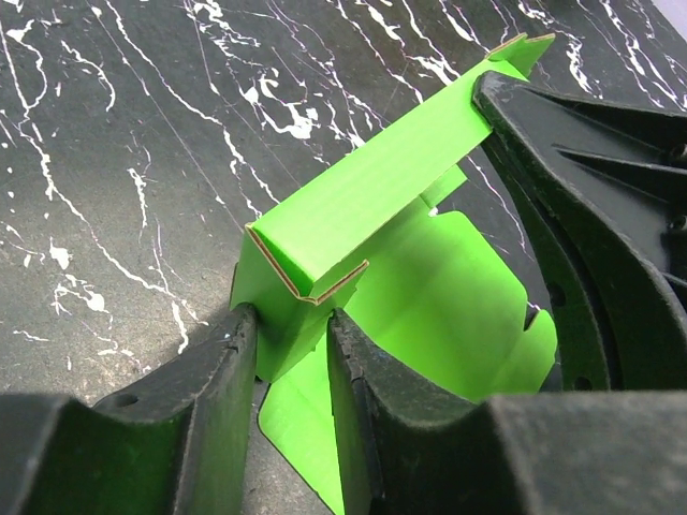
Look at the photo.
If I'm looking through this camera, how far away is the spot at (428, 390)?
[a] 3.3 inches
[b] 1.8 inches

[a] 3.3 inches

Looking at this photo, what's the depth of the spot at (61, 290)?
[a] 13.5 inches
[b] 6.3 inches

[b] 6.3 inches

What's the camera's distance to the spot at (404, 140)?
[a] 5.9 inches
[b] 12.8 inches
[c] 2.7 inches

[a] 5.9 inches

